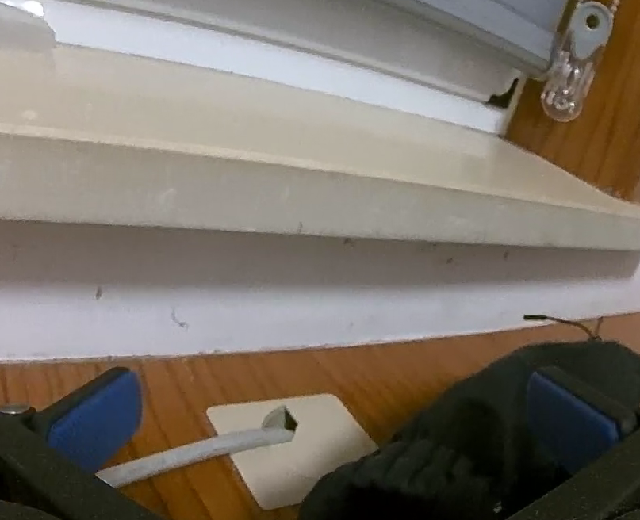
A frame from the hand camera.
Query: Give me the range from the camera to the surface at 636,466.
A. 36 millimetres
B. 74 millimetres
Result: B
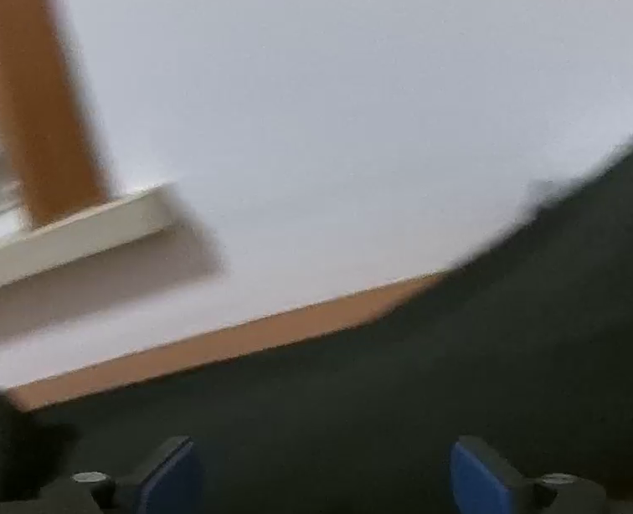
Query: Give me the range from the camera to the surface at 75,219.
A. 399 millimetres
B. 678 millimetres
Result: A
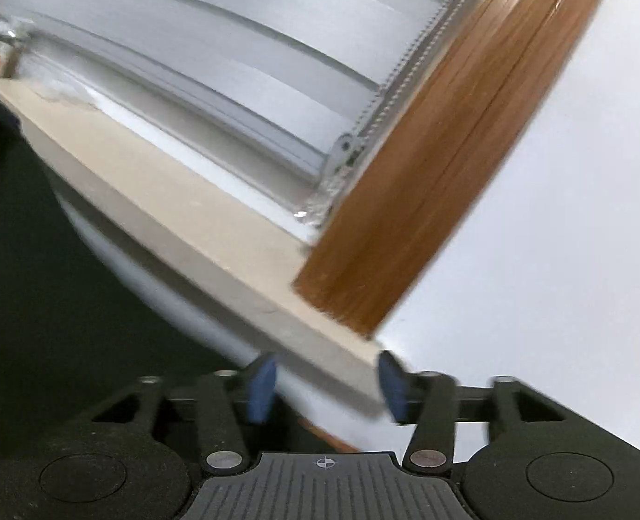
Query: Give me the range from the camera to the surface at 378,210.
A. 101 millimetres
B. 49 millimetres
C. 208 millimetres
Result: C
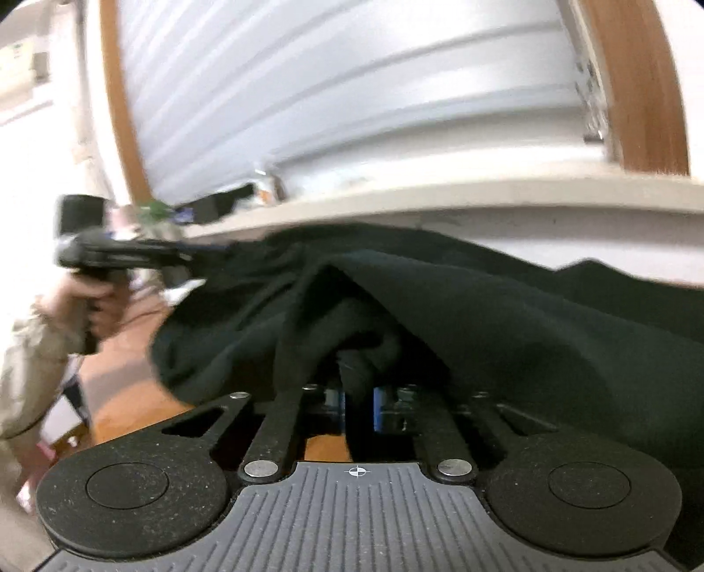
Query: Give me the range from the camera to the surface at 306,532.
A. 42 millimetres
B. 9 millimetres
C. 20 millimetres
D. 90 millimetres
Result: A
